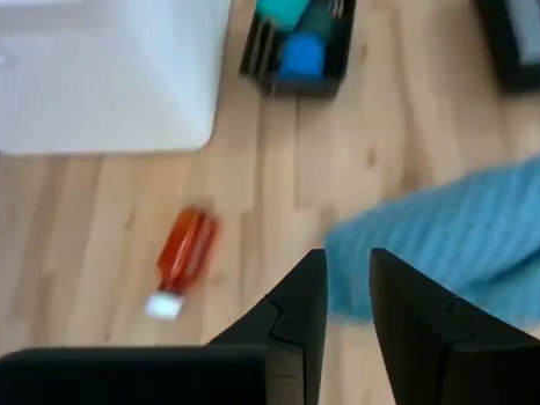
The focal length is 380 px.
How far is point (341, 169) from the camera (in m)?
0.407
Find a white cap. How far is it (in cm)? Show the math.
Pixel: (165, 302)
Endpoints: (147, 302), (179, 309)
Size in the image = √((179 − 147)² + (309 − 302)²) = 33 px
Actual size ≈ 2.9 cm
Distance = focal length × actual size ÷ size in the image = 380 × 2.9 ÷ 33 = 33.4 cm
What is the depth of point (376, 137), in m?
0.418
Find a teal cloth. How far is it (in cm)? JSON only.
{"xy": [510, 233], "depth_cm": 29.7}
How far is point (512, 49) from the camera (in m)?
0.379
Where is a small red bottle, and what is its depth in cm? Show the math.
Pixel: (183, 259)
Endpoints: (157, 317), (205, 211)
Size in the image = √((205 − 157)² + (317 − 211)²) = 116 px
Actual size ≈ 10.6 cm
Distance = focal length × actual size ÷ size in the image = 380 × 10.6 ÷ 116 = 34.7 cm
